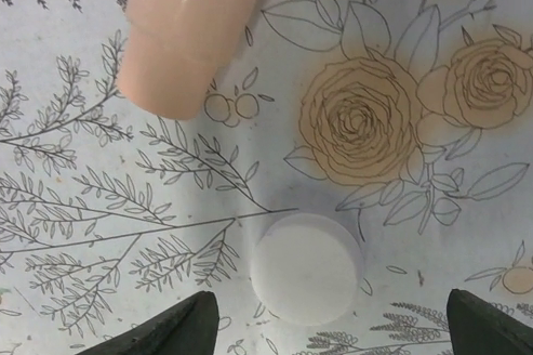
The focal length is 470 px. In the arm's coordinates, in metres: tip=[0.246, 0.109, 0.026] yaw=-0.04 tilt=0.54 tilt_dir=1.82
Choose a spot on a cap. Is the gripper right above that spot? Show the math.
Cap: at (305, 265)
Where the gripper would land: (338, 284)
Error right in the picture ≈ -0.012 m
Error up in the picture ≈ 0.007 m
Picture right, in the arm's axes = (cos(yaw), sin(yaw)) = (cos(-0.04), sin(-0.04)) = (0.999, -0.040)
Picture up, in the arm's axes = (-sin(yaw), cos(yaw)) = (0.040, 0.999)
Move = error right × picture right + error up × picture up = -0.012 × (0.999, -0.040) + 0.007 × (0.040, 0.999) = (-0.012, 0.007) m
Goal = tip + move = (0.246, 0.109) + (-0.012, 0.007) = (0.234, 0.116) m
Distance to move = √((-0.012)² + 0.007²) = 0.014 m
Lined up (within 0.02 m)? 0.014 < 0.02, so yes
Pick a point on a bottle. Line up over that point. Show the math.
Bottle: at (187, 14)
Where the gripper would land: (338, 284)
Error right in the picture ≈ -0.037 m
Error up in the picture ≈ 0.084 m
Picture right, in the arm's axes = (cos(yaw), sin(yaw)) = (cos(-0.04), sin(-0.04)) = (0.999, -0.040)
Picture up, in the arm's axes = (-sin(yaw), cos(yaw)) = (0.040, 0.999)
Move = error right × picture right + error up × picture up = -0.037 × (0.999, -0.040) + 0.084 × (0.040, 0.999) = (-0.034, 0.085) m
Goal = tip + move = (0.246, 0.109) + (-0.034, 0.085) = (0.212, 0.194) m
Distance to move = √((-0.034)² + 0.085²) = 0.092 m
Lined up before moving (within 0.02 m)? 0.092 ≥ 0.02, so no
